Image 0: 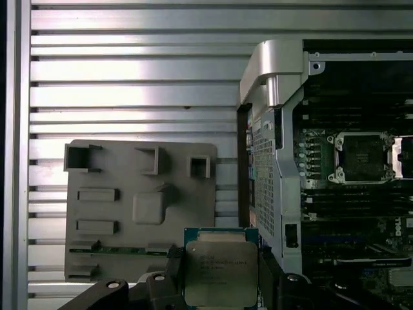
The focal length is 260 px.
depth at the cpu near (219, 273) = 15 centimeters
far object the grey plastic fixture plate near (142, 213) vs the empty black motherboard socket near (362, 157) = the empty black motherboard socket
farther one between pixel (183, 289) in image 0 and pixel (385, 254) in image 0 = pixel (385, 254) in image 0
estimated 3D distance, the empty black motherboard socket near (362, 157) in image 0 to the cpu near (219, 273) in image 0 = 31 centimeters
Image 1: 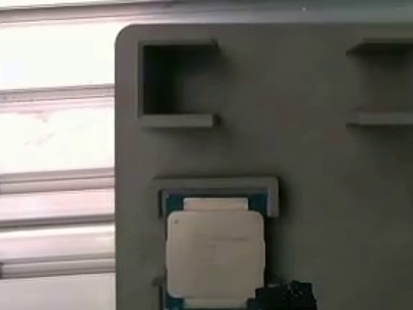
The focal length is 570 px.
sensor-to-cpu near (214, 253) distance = 26 centimeters
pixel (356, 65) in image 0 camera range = 23 centimeters
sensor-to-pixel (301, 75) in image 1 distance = 26 centimeters
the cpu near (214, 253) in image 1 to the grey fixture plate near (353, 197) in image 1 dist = 7 centimeters
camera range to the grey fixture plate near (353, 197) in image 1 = 27 centimeters
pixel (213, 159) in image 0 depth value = 38 centimeters
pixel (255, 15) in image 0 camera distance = 39 centimeters
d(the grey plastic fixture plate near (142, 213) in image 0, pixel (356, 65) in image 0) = 24 centimeters
